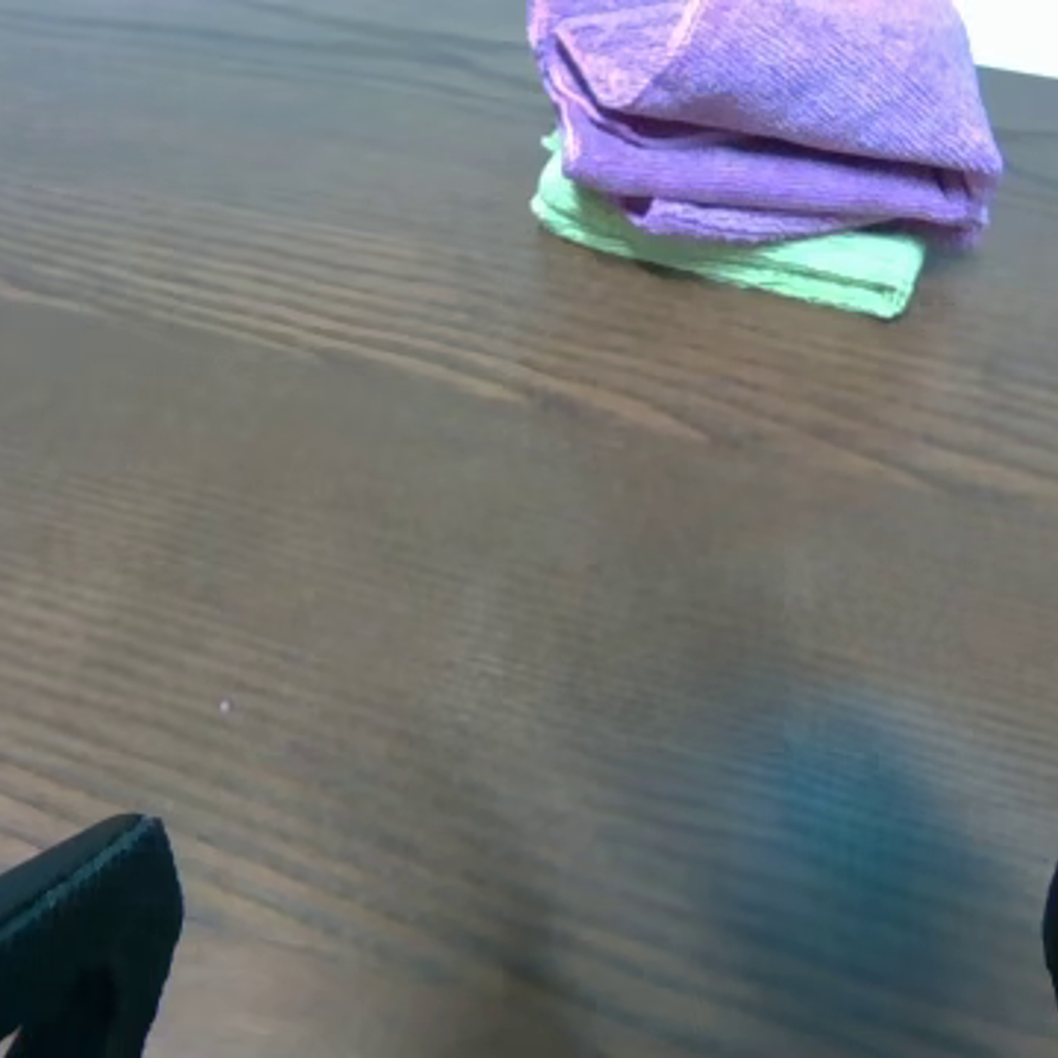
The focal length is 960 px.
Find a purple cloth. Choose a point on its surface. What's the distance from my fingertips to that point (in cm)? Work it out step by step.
Where the fingertips would meet: at (593, 868), depth ~ 9.5 cm
Purple cloth: at (768, 119), depth ~ 30.4 cm
Forward = object depth - fingertip depth = 30.4 - 9.5 = 20.9 cm
Right of the fingertips ~ 5.4 cm
Down from the fingertips ~ -16.5 cm
Straight-line distance = sqrt(forward**2 + right**2 + down**2) = sqrt(20.9**2 + 5.4**2 + (-16.5)**2) = 27.2 cm
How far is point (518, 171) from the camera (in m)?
0.421
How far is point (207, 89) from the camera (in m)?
0.455
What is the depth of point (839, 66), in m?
0.300
